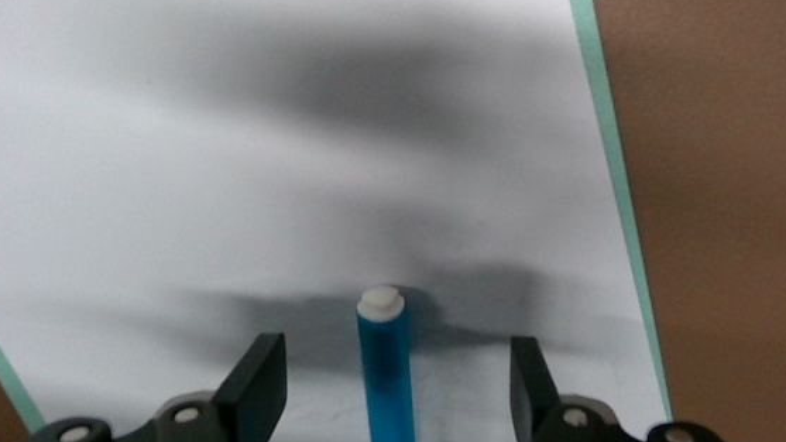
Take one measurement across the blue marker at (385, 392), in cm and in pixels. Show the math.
True size ≈ 1.5 cm
Opposite edges: (366, 394), (412, 391)
Apparent size = sqrt((412 - 366)^2 + (394 - 391)^2) = 46 px
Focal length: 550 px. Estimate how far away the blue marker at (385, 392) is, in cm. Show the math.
Distance from the camera = focal length * true size / apparent size = 550 * 1.5 / 46 = 17.9 cm
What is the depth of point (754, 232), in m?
0.183
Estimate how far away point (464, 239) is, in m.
0.178
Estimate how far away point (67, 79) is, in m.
0.161
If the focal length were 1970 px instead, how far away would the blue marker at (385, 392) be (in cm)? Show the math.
Distance from the camera = focal length * true size / apparent size = 1970 * 1.5 / 46 = 64.2 cm
